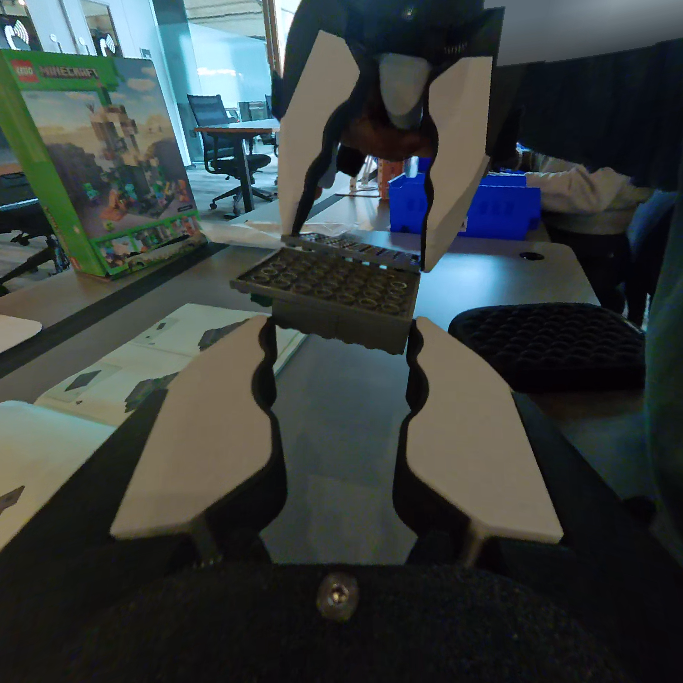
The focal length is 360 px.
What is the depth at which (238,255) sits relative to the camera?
0.610 metres

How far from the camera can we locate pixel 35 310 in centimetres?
46.6

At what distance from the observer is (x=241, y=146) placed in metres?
3.167

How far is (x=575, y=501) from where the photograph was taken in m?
0.066

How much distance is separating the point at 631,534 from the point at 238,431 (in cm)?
7.4

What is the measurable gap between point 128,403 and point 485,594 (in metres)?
0.324

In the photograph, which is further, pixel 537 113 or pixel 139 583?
pixel 537 113

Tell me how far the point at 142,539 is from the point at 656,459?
25.4 cm

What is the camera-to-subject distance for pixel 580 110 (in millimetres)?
266

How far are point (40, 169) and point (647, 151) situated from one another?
0.661 m

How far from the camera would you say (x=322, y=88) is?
0.559 ft

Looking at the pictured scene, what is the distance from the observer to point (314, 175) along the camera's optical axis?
7.12 inches

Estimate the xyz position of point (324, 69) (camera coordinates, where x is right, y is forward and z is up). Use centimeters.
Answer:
(-0.8, 17.0, 12.5)

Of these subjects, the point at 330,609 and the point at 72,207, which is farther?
the point at 72,207

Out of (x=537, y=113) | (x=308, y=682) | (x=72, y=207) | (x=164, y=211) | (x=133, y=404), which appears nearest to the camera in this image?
(x=308, y=682)

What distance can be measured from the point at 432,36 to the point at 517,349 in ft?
0.815

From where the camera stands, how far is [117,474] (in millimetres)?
69

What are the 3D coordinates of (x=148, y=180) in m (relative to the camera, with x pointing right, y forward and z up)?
(-0.295, 0.561, 0.245)

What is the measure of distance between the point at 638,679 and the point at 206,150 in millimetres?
4192

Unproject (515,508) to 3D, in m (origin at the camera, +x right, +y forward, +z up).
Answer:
(0.031, 0.064, -0.030)

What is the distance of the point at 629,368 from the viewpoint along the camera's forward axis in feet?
0.991

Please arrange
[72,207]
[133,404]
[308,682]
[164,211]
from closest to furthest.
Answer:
[308,682], [133,404], [72,207], [164,211]

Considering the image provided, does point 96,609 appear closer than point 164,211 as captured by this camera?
Yes
